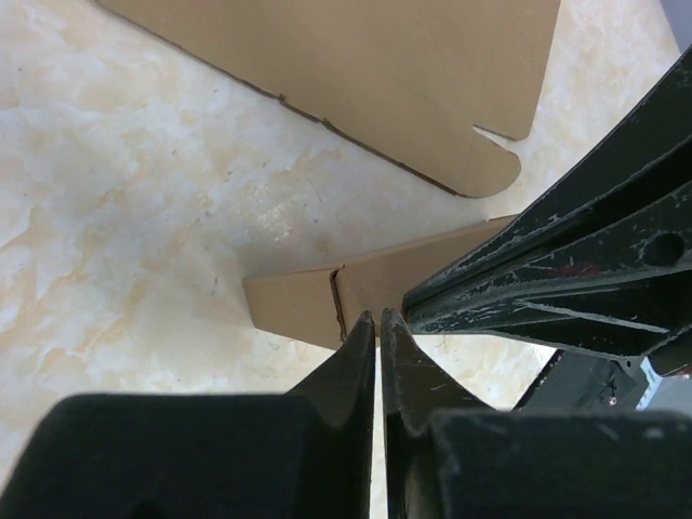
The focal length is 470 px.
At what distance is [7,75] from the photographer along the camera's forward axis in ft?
0.784

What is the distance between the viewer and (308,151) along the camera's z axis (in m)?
0.308

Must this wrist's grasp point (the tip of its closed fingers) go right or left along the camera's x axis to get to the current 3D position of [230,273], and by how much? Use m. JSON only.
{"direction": "left", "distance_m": 0.079}

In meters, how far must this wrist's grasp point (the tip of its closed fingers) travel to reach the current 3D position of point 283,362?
0.159

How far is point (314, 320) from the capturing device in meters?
0.196

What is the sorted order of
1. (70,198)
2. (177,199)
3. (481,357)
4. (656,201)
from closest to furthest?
1. (656,201)
2. (70,198)
3. (177,199)
4. (481,357)

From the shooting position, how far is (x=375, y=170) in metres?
0.330

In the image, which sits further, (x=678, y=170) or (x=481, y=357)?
(x=481, y=357)

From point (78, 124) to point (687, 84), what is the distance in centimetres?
26.6

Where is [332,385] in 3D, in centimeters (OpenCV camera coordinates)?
(-0.2, 2.4, 8.8)

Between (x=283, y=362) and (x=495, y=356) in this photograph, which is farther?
(x=495, y=356)

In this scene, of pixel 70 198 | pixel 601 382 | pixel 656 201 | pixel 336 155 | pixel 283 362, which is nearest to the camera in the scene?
pixel 656 201

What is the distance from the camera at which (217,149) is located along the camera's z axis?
0.925 ft

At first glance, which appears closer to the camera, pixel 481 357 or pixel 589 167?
pixel 589 167

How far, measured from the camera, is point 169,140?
0.887 ft

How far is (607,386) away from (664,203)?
388 millimetres

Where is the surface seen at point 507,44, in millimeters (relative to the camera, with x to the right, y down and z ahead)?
(140, -185, 392)

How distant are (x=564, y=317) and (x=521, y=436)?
0.133 meters

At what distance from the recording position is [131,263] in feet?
0.849

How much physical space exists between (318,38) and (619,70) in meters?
0.347

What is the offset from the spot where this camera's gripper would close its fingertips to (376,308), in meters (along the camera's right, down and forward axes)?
(0.000, -0.002, 0.014)

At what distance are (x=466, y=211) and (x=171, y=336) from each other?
0.230 meters

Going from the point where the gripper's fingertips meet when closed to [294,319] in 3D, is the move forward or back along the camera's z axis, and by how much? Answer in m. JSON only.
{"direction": "forward", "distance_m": 0.072}

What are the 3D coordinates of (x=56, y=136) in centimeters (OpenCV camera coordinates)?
(-14.7, -6.2, 24.7)

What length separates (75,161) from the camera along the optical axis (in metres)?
0.250

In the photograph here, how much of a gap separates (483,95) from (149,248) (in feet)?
0.919

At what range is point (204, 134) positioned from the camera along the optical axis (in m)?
0.279
